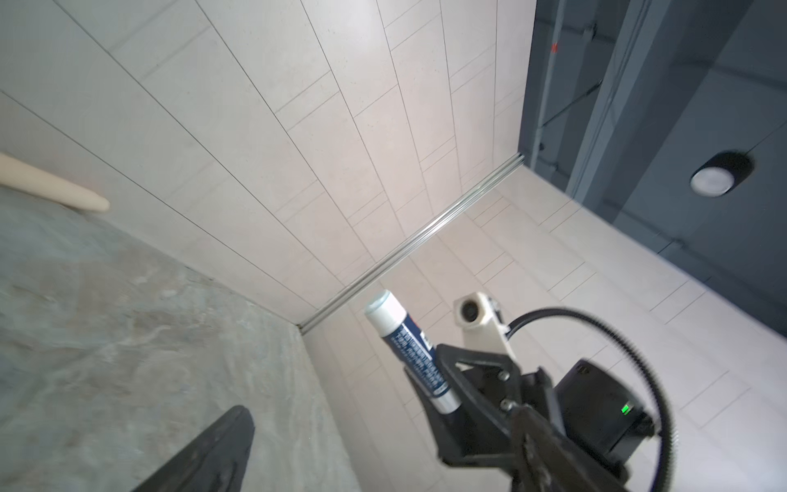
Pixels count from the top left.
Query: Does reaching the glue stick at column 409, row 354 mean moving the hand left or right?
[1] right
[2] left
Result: 1
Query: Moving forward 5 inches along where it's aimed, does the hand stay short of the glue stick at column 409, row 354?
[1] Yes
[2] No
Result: 2
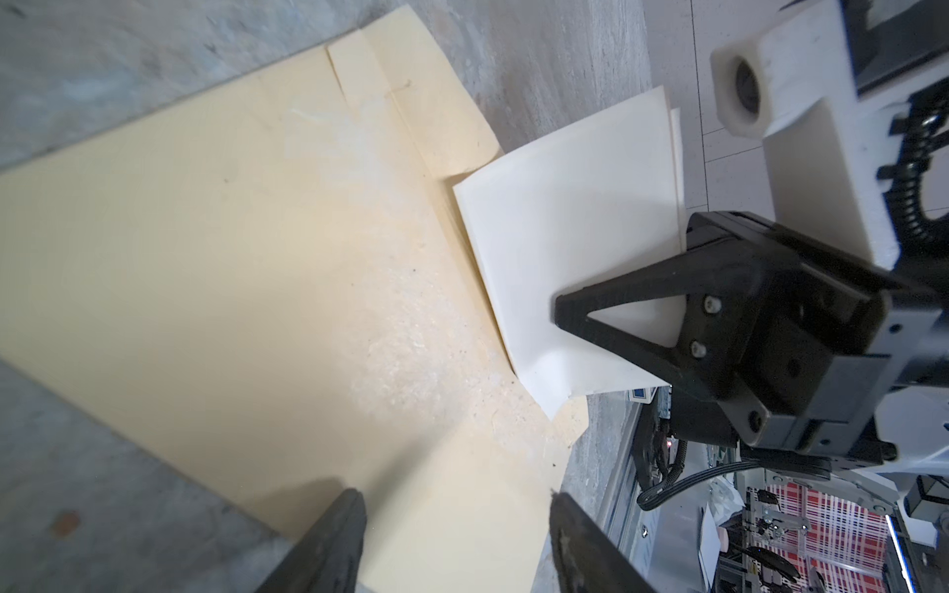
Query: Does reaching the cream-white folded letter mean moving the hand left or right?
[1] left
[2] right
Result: 2
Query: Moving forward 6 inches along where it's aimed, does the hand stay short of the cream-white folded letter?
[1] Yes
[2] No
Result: 2
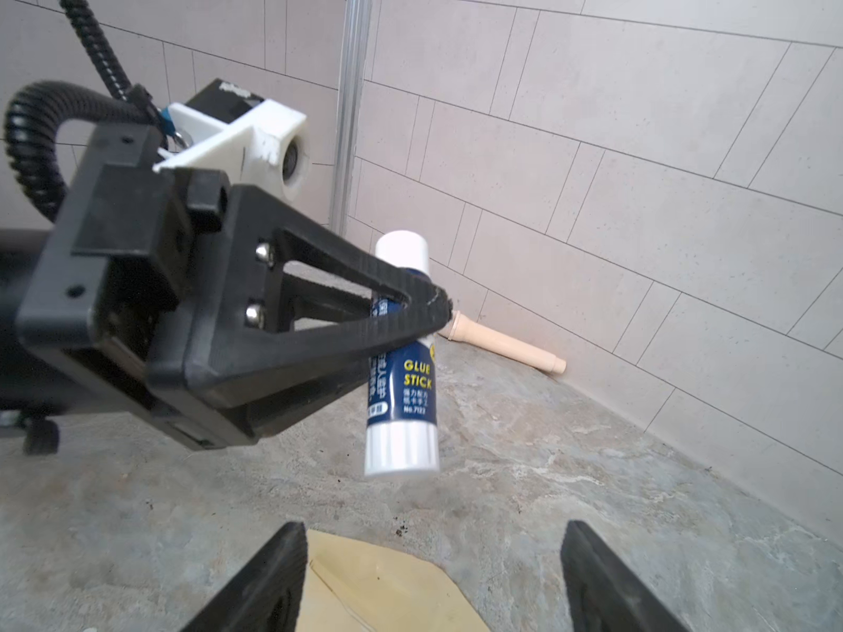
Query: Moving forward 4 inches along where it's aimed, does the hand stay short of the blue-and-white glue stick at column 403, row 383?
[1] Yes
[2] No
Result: 2
